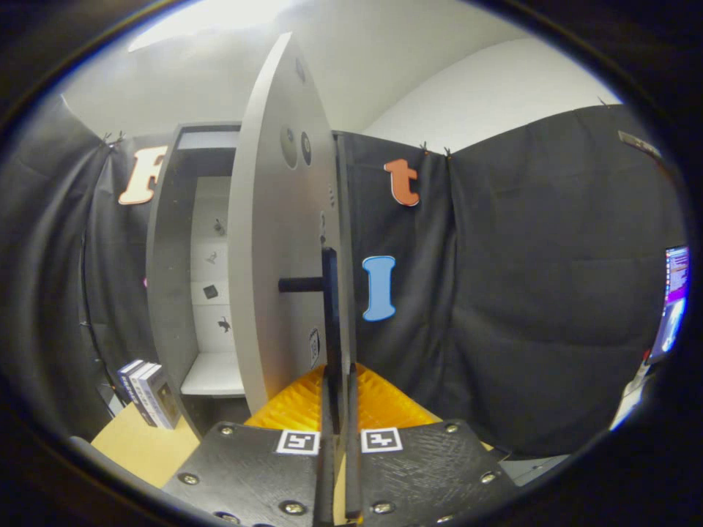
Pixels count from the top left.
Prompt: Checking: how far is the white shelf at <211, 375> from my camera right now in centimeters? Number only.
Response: 41.0

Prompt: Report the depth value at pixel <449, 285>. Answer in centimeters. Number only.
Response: 121.3

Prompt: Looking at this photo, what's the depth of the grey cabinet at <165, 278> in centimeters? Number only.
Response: 37.4

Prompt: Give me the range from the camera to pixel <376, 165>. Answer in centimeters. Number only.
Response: 112.5

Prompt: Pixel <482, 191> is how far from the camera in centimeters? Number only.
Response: 105.8

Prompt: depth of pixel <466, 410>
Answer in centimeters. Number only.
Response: 99.2

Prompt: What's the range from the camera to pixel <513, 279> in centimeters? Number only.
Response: 89.6

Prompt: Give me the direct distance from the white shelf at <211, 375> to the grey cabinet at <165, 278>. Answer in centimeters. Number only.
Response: 26.1

